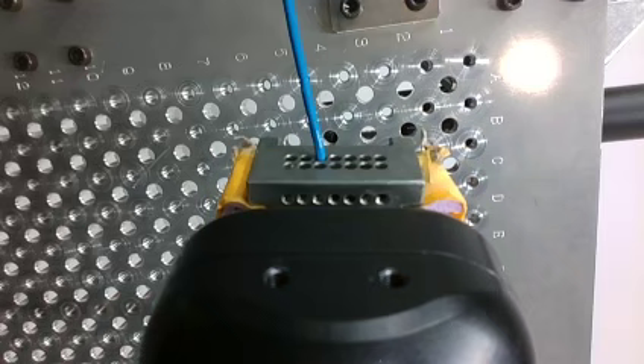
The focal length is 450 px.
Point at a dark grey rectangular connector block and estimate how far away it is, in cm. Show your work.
Location: (369, 175)
Opposite edges: (251, 173), (423, 173)
Size in the image = 423 − 251 = 172 px
Actual size ≈ 4.3 cm
Depth = focal length × actual size ÷ size in the image = 450 × 4.3 ÷ 172 = 11.2 cm
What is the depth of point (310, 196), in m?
0.112
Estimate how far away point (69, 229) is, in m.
0.265
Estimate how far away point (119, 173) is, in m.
0.253
